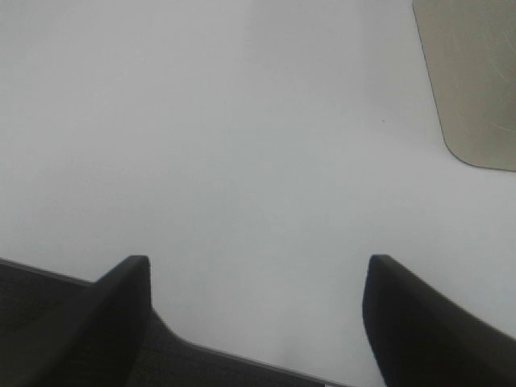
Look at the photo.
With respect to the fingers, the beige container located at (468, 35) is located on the right.
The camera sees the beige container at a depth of 15.9 inches.
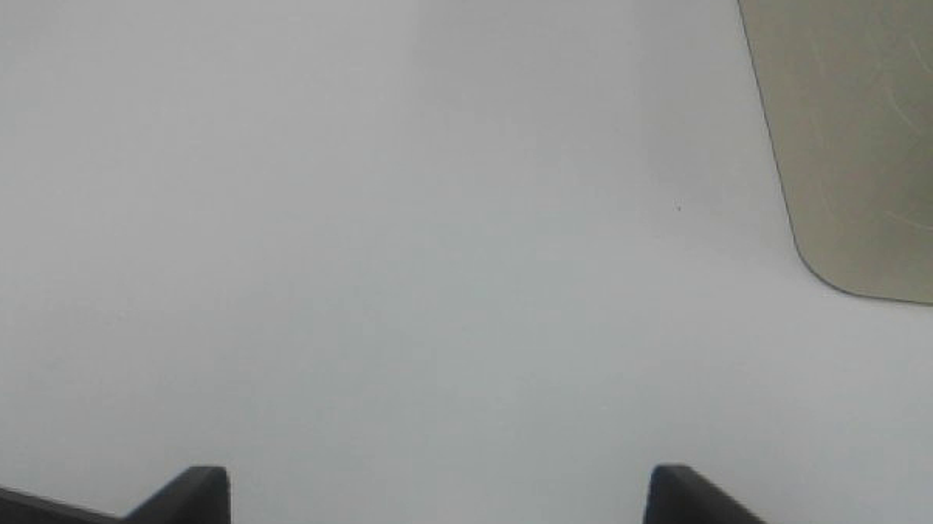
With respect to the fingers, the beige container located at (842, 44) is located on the right.
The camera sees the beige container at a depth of 16.0 inches.
